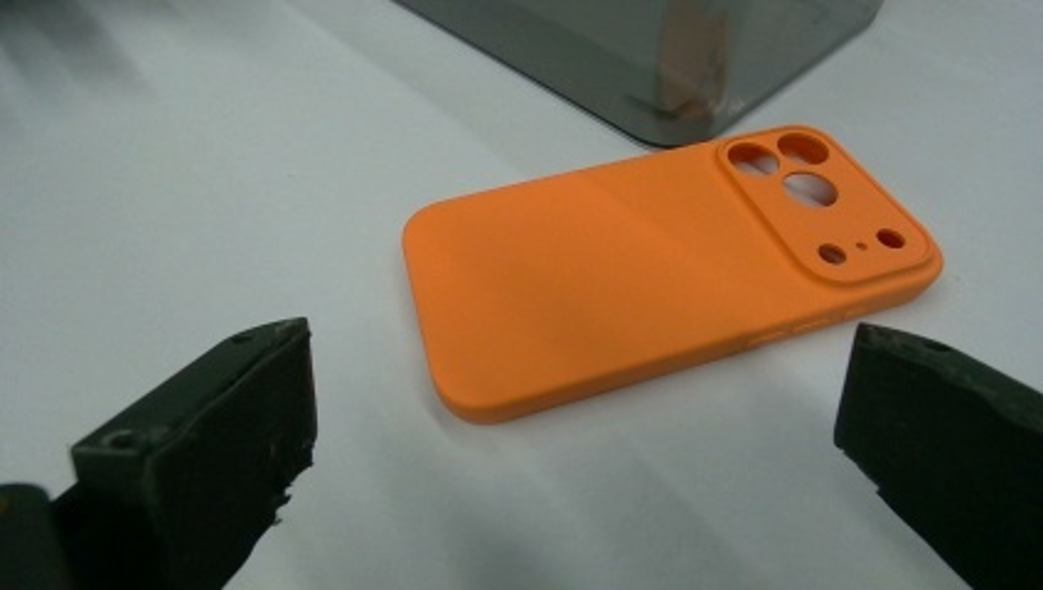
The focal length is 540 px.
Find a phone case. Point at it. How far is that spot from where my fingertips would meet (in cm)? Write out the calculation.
Where the fingertips would meet: pixel (562, 325), depth ≈ 11.2 cm
Phone case: pixel (665, 279), depth ≈ 15.0 cm
Ahead = object depth − fingertip depth = 15.0 − 11.2 = 3.8 cm
Right of the fingertips ≈ 3.2 cm
Down from the fingertips ≈ -1.1 cm
Straight-line distance = √(ahead² + right² + down²) = √(3.8² + 3.2² + (-1.1)²) = 5.1 cm
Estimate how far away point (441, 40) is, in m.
0.250
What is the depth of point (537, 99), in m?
0.220
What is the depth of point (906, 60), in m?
0.232
